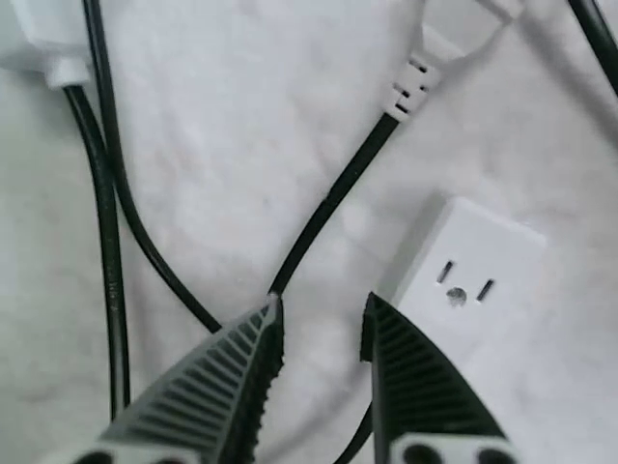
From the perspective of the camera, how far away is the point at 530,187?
128mm

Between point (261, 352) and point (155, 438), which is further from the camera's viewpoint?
point (261, 352)

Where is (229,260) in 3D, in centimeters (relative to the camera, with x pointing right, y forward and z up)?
(-2.7, 14.5, -1.0)

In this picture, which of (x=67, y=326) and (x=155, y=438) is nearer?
(x=155, y=438)

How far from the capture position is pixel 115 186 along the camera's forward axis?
0.446ft

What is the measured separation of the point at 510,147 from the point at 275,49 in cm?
7.4

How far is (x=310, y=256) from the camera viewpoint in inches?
5.58

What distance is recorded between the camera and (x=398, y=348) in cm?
10.2

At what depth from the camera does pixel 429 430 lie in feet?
0.259

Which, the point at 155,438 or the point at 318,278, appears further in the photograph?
the point at 318,278

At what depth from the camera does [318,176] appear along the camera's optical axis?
5.32 inches

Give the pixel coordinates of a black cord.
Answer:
(333, 193)

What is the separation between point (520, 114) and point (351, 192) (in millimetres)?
53

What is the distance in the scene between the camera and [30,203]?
149 mm

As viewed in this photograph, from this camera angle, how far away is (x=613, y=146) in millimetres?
122

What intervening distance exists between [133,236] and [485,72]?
120 mm

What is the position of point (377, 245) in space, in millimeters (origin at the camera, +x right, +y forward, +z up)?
(21, 138, -4)

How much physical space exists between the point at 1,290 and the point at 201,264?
77 mm

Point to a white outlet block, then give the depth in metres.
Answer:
(468, 272), 0.129 metres
